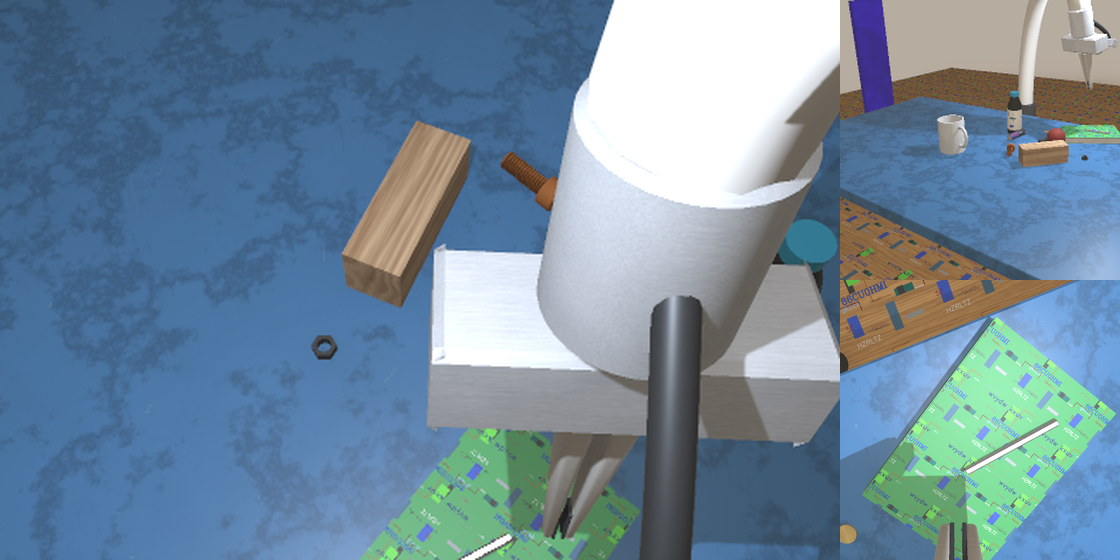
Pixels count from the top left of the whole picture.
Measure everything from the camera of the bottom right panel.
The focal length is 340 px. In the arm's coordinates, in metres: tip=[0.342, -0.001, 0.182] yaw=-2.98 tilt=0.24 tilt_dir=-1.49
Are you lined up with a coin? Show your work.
Coin: at (846, 533)
Going straight down, the gripper lands at: (954, 443)
Offset right in the image ≈ -0.095 m
Offset up in the image ≈ -0.088 m
Image right, in the arm's axes = (cos(yaw), sin(yaw)) = (cos(-2.98), sin(-2.98)) = (-0.987, -0.161)
Image up, in the arm's axes = (-sin(yaw), cos(yaw)) = (0.161, -0.987)
Move = offset right * image right + offset up * image up = -0.095 * (-0.987, -0.161) + (-0.088) * (0.161, -0.987) = (0.080, 0.102) m
Goal = tip + move = (0.342, -0.001) + (0.080, 0.102) = (0.422, 0.101) m
Length of the move = sqrt(0.080^2 + 0.102^2) = 0.130 m
Lined up (within 0.02 m)? 0.130 >= 0.02, so no
